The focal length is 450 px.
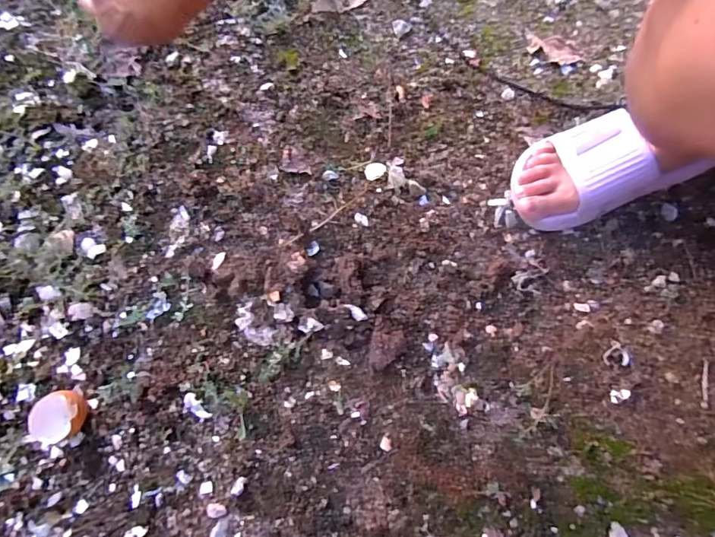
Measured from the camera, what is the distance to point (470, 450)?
457 millimetres

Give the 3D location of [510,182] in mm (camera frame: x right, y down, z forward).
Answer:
(184, -103, 536)

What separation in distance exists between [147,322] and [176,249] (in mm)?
88

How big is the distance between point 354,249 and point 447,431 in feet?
0.72

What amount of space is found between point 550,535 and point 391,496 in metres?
0.15

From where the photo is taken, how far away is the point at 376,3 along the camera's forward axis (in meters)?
0.66

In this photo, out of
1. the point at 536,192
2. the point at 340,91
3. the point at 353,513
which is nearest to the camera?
the point at 353,513

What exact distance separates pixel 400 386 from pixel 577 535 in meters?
0.21

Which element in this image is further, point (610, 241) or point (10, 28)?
point (10, 28)

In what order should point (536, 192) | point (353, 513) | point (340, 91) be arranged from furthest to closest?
1. point (340, 91)
2. point (536, 192)
3. point (353, 513)

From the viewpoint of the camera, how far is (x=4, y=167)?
21.55 inches

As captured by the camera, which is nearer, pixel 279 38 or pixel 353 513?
pixel 353 513

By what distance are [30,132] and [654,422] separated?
801mm

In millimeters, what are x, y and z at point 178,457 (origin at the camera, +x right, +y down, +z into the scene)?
(-181, 190, 449)

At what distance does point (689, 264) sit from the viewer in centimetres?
51.6

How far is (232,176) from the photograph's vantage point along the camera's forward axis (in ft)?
1.80

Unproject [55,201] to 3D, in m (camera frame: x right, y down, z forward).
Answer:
(-0.363, -0.080, 0.536)

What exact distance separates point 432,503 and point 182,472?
0.25 m

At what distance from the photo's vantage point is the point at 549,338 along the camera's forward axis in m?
0.50

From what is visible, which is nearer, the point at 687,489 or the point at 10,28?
the point at 687,489

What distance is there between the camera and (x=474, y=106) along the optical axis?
0.59 metres

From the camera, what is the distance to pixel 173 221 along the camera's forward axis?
0.53 metres

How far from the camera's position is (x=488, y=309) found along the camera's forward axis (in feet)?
1.67
